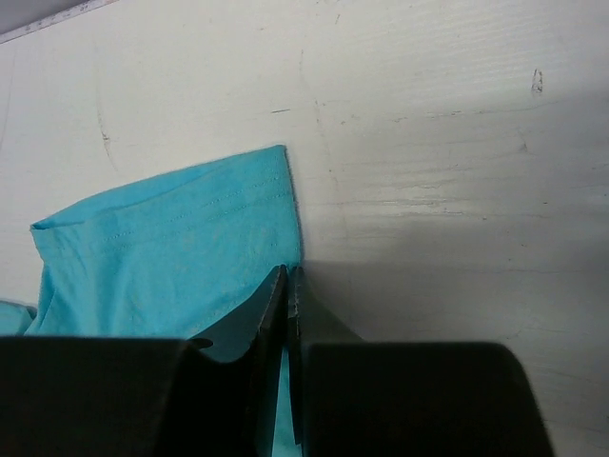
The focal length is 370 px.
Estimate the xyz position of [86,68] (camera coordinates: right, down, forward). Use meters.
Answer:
(-0.113, -0.086, 0.191)

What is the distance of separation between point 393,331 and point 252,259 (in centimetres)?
6.2

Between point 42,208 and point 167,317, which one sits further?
point 42,208

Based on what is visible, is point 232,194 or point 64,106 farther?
point 64,106

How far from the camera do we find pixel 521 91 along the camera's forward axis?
0.109m

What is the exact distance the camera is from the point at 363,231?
13.5 centimetres

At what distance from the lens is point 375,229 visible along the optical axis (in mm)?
133

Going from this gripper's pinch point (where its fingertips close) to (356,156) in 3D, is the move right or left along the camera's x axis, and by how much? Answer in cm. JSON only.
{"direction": "right", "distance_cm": 2.5}

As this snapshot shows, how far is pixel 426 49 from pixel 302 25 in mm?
48

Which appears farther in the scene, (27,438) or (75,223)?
(75,223)

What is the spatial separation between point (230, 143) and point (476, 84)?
0.309 feet

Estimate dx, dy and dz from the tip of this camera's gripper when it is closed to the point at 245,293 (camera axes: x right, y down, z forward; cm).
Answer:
(-1.8, 0.8, 0.7)

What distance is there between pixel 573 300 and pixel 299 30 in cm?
12.9

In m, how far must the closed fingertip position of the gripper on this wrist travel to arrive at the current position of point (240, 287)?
0.023

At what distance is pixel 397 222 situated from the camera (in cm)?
12.9

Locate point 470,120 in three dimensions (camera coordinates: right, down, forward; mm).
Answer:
(52, -36, 116)

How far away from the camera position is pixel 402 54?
0.404ft

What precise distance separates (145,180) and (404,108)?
12.3 cm

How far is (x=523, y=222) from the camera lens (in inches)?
4.42

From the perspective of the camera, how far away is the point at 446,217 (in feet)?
0.400

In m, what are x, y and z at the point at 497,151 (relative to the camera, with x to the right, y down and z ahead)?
(0.059, -0.025, 0.114)

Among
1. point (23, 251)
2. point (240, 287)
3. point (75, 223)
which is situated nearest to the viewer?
point (240, 287)

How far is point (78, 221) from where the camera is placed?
198mm

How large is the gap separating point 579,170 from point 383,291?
69 millimetres

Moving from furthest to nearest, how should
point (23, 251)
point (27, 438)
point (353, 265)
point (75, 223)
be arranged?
point (23, 251), point (75, 223), point (353, 265), point (27, 438)

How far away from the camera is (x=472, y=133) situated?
11.6 cm

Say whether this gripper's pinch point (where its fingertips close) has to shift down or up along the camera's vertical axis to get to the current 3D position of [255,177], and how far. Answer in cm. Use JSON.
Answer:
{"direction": "up", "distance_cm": 3.9}
